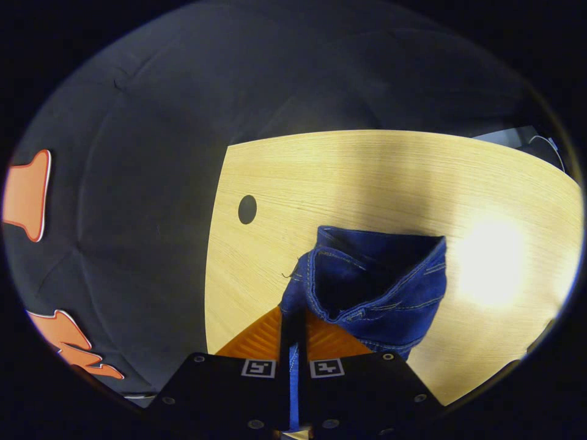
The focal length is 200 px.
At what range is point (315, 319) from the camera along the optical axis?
10.6 centimetres

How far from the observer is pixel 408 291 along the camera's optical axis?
0.420ft

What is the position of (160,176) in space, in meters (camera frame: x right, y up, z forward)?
(-0.258, 0.098, 0.309)

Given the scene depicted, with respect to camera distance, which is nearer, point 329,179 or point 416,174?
point 416,174

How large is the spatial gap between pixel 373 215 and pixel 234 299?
1.069ft

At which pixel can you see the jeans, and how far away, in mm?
(380,281), 160 mm

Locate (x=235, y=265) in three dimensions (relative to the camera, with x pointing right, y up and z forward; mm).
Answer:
(-114, -101, 364)

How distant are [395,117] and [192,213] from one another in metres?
0.722

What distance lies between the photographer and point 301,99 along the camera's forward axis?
1.410ft

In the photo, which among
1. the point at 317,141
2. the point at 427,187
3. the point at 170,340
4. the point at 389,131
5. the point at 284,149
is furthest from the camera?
the point at 170,340

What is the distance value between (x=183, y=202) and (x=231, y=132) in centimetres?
22.4

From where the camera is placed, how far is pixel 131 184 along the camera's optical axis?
25.6 centimetres

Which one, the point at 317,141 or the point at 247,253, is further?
the point at 247,253

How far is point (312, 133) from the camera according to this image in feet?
0.895

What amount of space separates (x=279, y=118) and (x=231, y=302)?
52.0 cm

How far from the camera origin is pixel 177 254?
1.241 ft

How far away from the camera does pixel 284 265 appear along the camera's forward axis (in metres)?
0.281

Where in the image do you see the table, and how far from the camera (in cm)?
(386, 177), 19.7 cm

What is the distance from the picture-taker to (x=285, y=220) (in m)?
0.289
